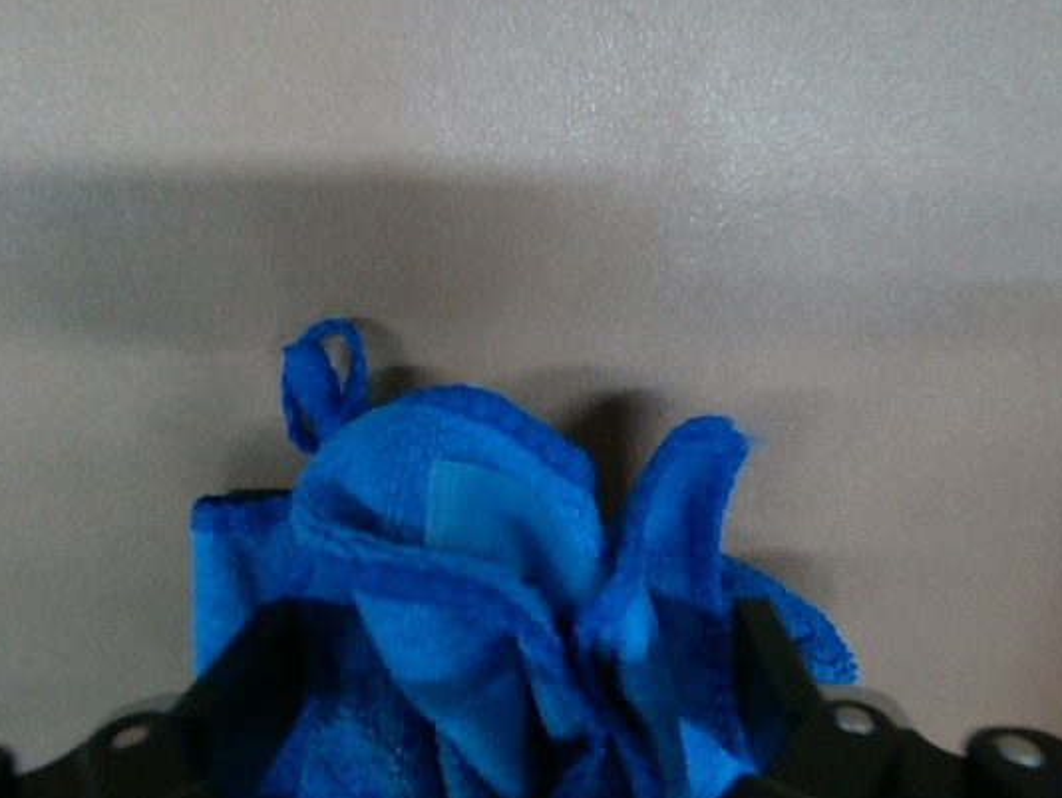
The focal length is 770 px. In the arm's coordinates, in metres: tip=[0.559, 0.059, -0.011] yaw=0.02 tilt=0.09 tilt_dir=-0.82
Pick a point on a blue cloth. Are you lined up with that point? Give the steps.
Blue cloth: at (516, 653)
Where the gripper would land: (517, 617)
Error right in the picture ≈ 0.000 m
Error up in the picture ≈ 0.018 m (measured in the arm's xy plane; from this camera angle, the point appears below the landing spot)
Picture right, in the arm's axes = (cos(yaw), sin(yaw)) = (cos(0.02), sin(0.02)) = (1.000, 0.020)
Picture up, in the arm's axes = (-sin(yaw), cos(yaw)) = (-0.020, 1.000)
Move = error right * picture right + error up * picture up = 0.000 * (1.000, 0.020) + 0.018 * (-0.020, 1.000) = (0.000, 0.018) m
Goal = tip + move = (0.559, 0.059) + (0.000, 0.018) = (0.559, 0.077) m
Distance to move = sqrt(0.000^2 + 0.018^2) = 0.018 m
Lined up (within 0.02 m)? 0.018 < 0.02, so yes
